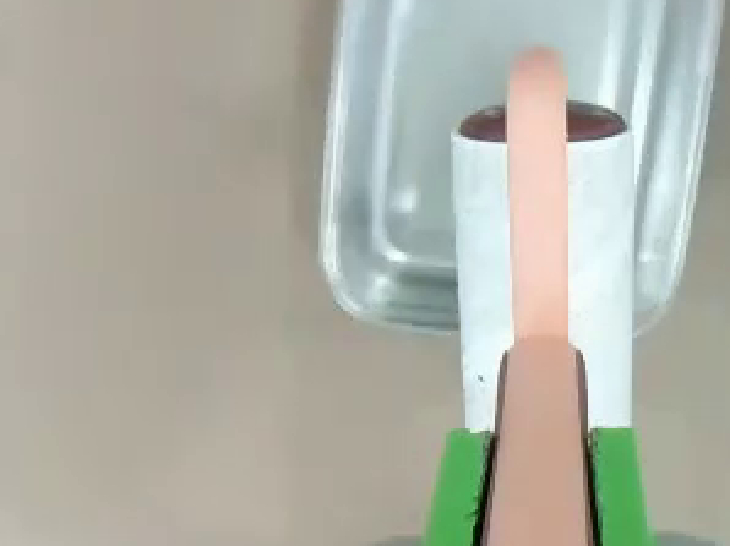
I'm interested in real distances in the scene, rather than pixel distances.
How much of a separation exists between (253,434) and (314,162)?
12.7cm

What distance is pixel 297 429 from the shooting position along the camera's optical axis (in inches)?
15.71

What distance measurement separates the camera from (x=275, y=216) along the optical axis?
0.376 m

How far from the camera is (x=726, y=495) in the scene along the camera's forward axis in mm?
379

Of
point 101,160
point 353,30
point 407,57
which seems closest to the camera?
point 353,30

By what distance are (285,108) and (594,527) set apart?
10.76 inches

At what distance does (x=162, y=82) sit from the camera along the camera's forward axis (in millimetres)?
370

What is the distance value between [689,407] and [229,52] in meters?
0.251

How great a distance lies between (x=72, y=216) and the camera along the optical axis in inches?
15.35

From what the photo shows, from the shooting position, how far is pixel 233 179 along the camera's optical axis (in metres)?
0.375

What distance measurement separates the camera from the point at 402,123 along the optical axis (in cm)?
35.6

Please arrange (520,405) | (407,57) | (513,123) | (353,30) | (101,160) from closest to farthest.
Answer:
(520,405)
(513,123)
(353,30)
(407,57)
(101,160)

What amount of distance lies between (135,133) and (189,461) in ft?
0.499

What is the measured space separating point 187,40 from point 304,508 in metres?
0.216

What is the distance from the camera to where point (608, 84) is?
34.2 centimetres

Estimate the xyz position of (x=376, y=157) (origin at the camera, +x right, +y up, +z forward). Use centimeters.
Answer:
(0.4, 4.6, 35.2)

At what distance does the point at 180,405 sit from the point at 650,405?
0.212 metres

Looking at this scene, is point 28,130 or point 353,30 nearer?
point 353,30

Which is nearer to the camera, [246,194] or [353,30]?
[353,30]

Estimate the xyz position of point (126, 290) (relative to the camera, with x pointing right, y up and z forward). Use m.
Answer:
(-0.109, -0.008, 0.394)

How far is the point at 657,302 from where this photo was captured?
1.011 feet

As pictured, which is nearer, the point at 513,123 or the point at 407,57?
the point at 513,123

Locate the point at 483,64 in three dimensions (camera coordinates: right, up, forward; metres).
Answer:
(0.046, 0.083, 0.348)
